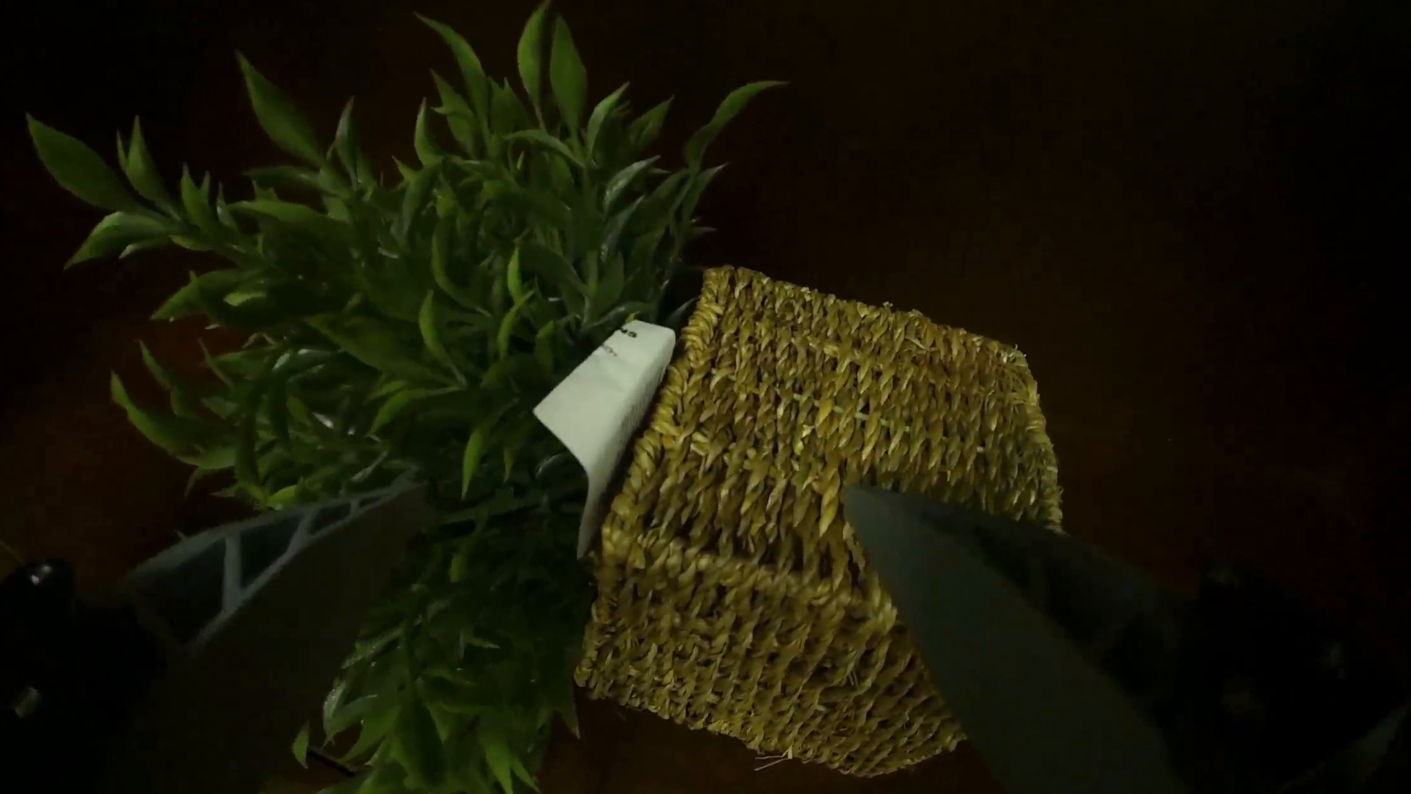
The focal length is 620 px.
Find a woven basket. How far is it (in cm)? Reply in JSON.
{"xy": [743, 620], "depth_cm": 15.2}
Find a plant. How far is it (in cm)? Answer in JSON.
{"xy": [405, 317], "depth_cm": 15.0}
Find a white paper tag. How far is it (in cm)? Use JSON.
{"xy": [596, 409], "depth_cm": 14.9}
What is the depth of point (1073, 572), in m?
0.069
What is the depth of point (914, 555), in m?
0.090
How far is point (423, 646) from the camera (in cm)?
14.2
